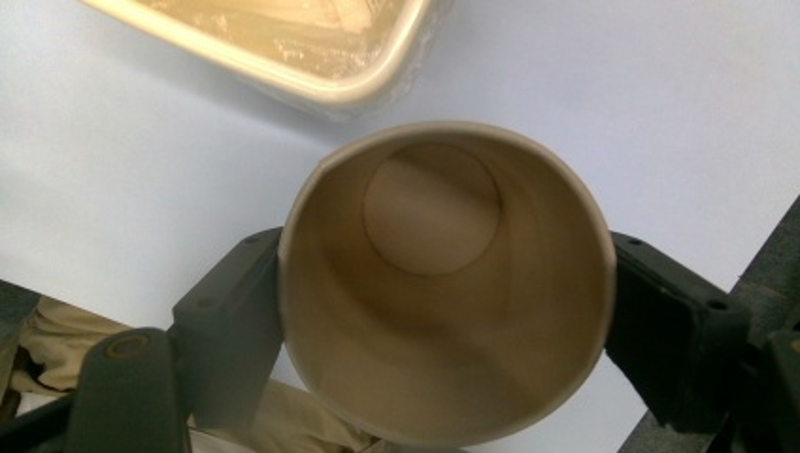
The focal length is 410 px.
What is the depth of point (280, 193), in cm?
30.7
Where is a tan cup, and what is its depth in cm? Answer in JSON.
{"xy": [446, 253], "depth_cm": 17.1}
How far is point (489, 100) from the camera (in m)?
0.294
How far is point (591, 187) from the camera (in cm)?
31.2
